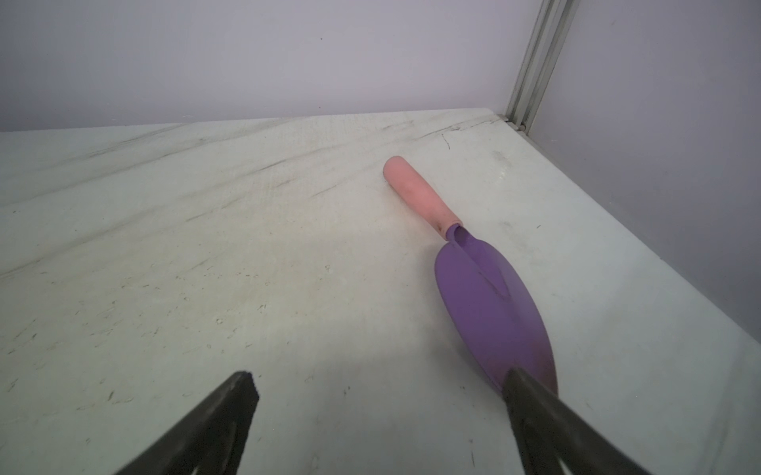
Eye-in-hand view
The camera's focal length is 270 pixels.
distance left right from fingers to the purple trowel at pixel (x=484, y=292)?
Probably 6.2 cm right.
How much does the wrist need to advance for the fingertips to be even with the purple trowel?
6.2 cm along the approach axis.
